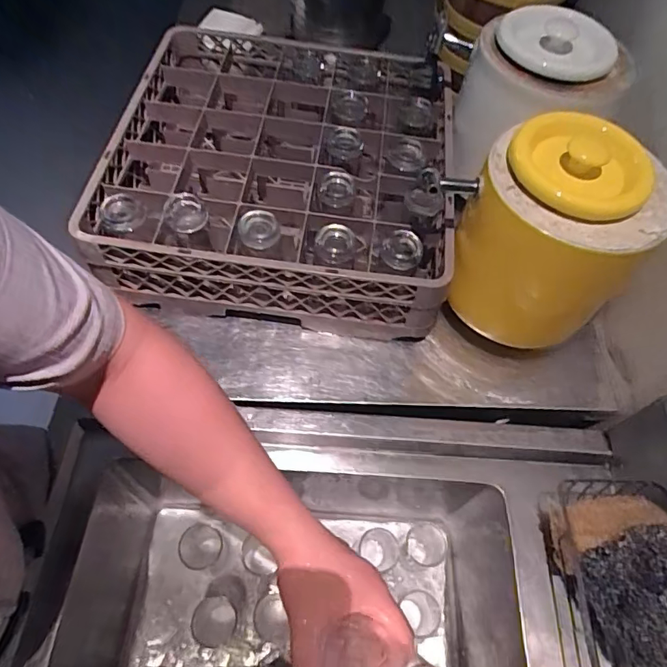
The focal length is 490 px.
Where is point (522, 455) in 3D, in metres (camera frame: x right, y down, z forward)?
(0.248, 0.160, 0.644)

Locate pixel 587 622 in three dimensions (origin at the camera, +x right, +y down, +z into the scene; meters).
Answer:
(0.275, 0.312, 0.529)

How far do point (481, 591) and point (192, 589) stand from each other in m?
0.466

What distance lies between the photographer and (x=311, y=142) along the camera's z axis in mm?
842

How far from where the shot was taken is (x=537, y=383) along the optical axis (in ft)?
2.322

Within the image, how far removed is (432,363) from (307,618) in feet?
1.339

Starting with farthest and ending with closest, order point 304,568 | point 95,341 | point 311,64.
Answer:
1. point 311,64
2. point 304,568
3. point 95,341

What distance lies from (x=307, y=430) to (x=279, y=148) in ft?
1.798

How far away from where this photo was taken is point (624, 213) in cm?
52.3

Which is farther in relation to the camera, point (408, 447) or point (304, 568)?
point (408, 447)

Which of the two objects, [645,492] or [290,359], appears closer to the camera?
[645,492]

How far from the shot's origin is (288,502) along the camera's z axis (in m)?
0.419

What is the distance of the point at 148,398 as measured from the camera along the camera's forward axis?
382 millimetres

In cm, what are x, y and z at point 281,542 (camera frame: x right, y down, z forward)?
(-4.5, 17.7, 41.6)

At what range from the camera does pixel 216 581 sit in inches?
32.05

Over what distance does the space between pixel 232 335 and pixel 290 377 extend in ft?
0.362

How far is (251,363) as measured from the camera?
0.701 m

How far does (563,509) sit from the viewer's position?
54.5 cm

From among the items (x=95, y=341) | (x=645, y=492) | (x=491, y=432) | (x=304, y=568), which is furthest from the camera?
(x=491, y=432)

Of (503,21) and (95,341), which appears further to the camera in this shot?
(503,21)

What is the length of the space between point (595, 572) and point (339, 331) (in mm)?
417

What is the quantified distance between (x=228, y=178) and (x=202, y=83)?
0.859 ft

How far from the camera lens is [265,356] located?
2.321 ft
